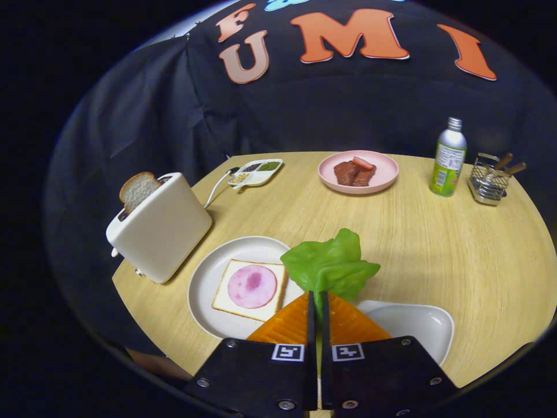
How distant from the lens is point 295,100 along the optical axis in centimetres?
62.1

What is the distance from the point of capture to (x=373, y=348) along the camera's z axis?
50 mm

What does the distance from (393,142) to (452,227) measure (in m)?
0.427

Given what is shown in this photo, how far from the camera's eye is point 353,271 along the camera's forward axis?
0.449 ft

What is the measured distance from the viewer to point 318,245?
0.167m

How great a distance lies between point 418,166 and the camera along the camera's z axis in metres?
0.385

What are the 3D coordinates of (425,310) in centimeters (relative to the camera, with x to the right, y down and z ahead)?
(16.1, 13.7, 13.9)

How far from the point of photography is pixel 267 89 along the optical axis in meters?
0.643

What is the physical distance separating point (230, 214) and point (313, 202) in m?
0.206

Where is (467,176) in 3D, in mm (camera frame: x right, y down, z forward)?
(455, -104, 289)

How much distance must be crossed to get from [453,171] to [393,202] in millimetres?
143

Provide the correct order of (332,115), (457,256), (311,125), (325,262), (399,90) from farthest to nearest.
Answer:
(311,125) → (332,115) → (399,90) → (457,256) → (325,262)

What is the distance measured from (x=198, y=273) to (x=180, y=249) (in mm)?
95

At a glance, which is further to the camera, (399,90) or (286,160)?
(286,160)

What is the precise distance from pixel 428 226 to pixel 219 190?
57.1 cm

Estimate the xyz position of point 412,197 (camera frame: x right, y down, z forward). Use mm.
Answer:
(262, -31, 310)

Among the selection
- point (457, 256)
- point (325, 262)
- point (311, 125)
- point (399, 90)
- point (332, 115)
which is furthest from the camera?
point (311, 125)

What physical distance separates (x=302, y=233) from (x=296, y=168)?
296mm

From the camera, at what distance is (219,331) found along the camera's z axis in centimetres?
19.8

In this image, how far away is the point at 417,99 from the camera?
0.360 metres

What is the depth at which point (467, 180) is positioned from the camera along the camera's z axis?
0.916ft

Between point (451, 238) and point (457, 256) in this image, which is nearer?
point (457, 256)

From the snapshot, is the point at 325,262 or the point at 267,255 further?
the point at 267,255
